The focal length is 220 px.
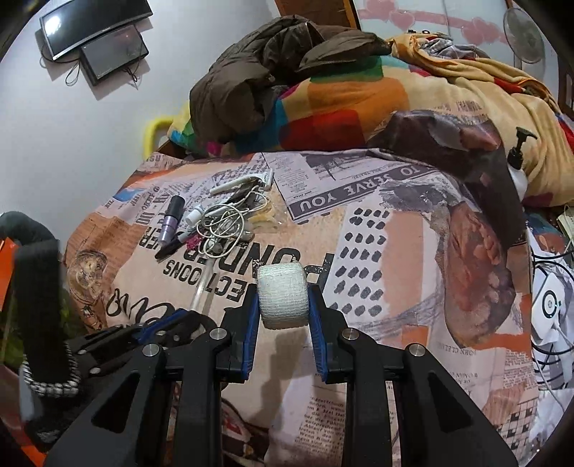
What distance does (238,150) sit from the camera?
1.664 ft

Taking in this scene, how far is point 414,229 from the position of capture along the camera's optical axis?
191mm

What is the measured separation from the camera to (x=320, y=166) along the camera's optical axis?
295 millimetres

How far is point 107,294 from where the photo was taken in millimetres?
290

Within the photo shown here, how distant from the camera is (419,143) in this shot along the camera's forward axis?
0.895ft

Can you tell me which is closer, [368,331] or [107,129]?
[368,331]

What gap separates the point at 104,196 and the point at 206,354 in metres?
1.346

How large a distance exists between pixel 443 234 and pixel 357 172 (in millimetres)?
135

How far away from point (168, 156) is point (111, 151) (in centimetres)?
65.4

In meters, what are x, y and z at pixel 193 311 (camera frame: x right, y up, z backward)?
(-0.077, -0.066, -0.179)

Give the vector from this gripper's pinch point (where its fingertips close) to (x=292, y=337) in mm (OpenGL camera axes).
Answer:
(9, -45, -40)

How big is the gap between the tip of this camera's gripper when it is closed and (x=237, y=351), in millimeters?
60

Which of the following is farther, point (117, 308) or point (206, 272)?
point (117, 308)

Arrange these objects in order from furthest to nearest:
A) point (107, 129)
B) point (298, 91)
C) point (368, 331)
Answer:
point (107, 129), point (298, 91), point (368, 331)

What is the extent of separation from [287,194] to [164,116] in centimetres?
135.9

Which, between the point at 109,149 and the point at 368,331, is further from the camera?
the point at 109,149

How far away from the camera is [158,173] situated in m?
0.514

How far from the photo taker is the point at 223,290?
0.219m

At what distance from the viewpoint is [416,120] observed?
0.853 ft

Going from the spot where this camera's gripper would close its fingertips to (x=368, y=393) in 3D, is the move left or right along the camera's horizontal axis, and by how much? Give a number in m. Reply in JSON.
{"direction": "right", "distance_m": 0.024}

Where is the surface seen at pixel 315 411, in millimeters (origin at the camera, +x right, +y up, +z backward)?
(26, -128, -125)

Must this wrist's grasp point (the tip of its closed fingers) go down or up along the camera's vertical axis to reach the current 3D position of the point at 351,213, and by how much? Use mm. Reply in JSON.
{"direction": "up", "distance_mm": 62}

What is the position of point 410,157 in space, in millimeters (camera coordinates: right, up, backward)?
(208, 127, -293)

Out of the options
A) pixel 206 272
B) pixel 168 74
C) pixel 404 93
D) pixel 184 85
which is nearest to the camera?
pixel 206 272

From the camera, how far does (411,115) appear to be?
0.263 meters

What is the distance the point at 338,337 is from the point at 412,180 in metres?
0.234

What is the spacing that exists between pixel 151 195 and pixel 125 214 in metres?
0.076
